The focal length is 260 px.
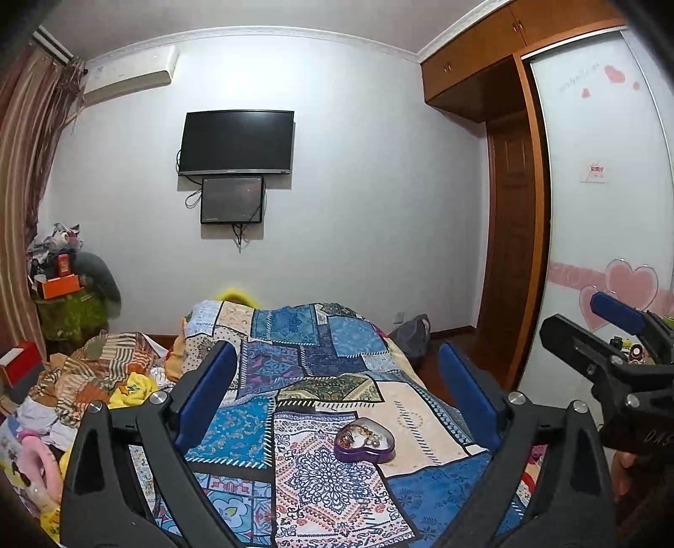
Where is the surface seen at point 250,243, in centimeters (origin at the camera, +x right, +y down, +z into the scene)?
(-56.3, -18.4, 159.1)

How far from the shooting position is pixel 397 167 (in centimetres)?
178.2

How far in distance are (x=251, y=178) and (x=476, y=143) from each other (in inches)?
78.61

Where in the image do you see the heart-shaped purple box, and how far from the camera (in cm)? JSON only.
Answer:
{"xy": [365, 441], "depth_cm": 36.9}

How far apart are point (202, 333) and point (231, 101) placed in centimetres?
151.4

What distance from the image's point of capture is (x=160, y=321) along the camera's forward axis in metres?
1.48

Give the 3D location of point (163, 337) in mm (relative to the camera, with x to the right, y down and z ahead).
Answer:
(-776, 294, 937)

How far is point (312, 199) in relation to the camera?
5.429 ft

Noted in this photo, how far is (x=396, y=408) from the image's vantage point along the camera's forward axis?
499 mm

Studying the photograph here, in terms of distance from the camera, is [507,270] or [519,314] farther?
[507,270]

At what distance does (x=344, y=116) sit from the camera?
1.60 meters

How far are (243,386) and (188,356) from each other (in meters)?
0.23

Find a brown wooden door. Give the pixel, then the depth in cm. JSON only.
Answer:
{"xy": [512, 270], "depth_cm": 176.1}

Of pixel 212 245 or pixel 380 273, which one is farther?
pixel 380 273

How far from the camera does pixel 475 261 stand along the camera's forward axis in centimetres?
215.6

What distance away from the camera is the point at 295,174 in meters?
1.59

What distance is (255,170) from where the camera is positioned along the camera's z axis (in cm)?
144.9

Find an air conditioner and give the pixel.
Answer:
(127, 78)

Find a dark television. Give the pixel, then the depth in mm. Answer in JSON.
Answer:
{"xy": [236, 142], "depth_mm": 1379}

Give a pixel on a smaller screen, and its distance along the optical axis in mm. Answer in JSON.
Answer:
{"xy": [233, 199], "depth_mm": 1442}

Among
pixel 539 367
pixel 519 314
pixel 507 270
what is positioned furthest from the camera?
pixel 507 270

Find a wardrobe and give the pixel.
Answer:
(607, 190)

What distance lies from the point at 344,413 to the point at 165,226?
158.5 cm
